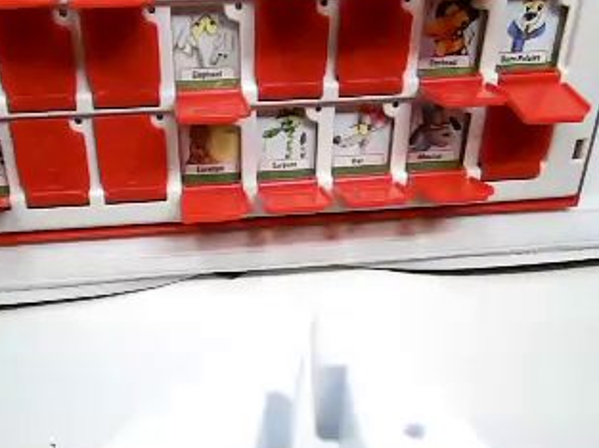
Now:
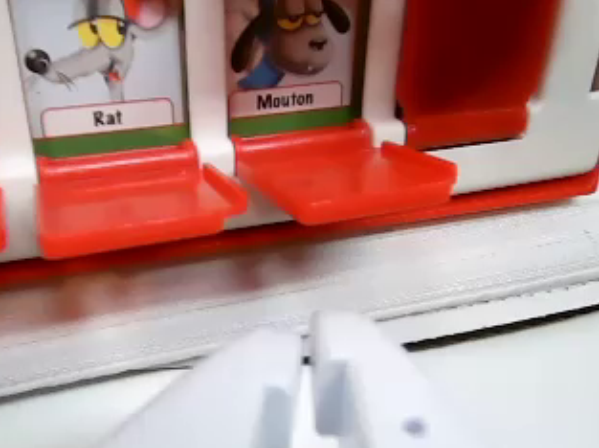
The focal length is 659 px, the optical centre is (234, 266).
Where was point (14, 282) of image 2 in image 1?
[313, 221]
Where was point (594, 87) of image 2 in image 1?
[573, 157]
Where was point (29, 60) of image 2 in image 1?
[334, 139]
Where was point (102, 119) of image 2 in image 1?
[355, 161]
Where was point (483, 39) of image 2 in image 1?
[518, 136]
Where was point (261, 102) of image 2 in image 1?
[420, 156]
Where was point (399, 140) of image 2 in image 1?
[477, 176]
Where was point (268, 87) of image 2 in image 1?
[423, 150]
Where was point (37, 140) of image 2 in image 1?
[332, 168]
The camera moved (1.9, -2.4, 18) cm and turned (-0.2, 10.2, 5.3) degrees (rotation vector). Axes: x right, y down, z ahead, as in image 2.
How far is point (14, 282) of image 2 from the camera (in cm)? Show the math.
Same point in image 1: (313, 221)
Lens distortion: small
Corrected for the turn = (313, 221) rotated by (0.2, -10.2, -5.3) degrees = (191, 217)
Parallax in x = 191 − 14 = 177 px
Pixels from centre = 191 − 234 = -43 px
Depth = (focal length × move right − pixels from centre × move ahead) / parallax = (659 × 1.9 − (-43) × 18) / 177 = (1252.1 − (-774)) / 177 = 2026.1 / 177 = 11.4 cm
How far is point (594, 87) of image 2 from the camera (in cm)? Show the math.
Same point in image 1: (573, 157)
Lens distortion: small
Corrected for the turn = (573, 157) rotated by (0.2, -10.2, -5.3) degrees = (426, 139)
Parallax in x = 426 − 594 = -168 px
Pixels from centre = 426 − 234 = 192 px
Depth = (focal length × move right − pixels from centre × move ahead) / parallax = (659 × 1.9 − 192 × 18) / (-168) = (1252.1 − 3456) / (-168) = -2203.9 / (-168) = 13.1 cm
